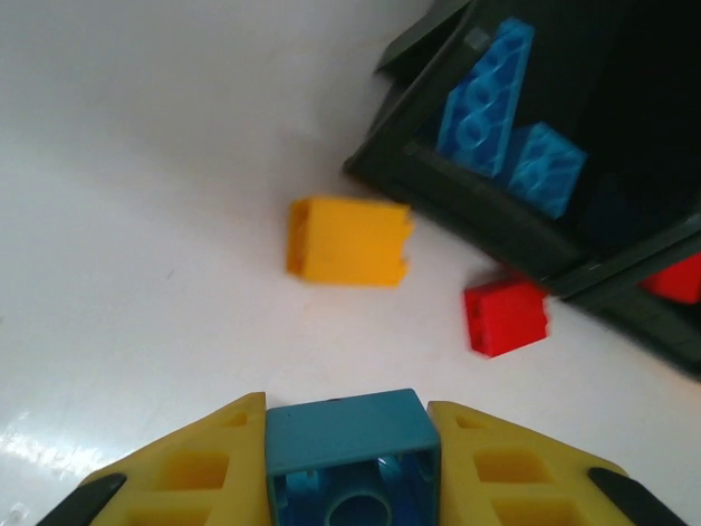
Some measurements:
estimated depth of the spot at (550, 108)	225 mm
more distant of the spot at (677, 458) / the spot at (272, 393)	the spot at (677, 458)
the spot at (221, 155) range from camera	173 mm
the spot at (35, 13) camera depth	147 mm
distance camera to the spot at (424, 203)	171 mm
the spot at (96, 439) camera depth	166 mm
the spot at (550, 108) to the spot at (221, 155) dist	167 mm
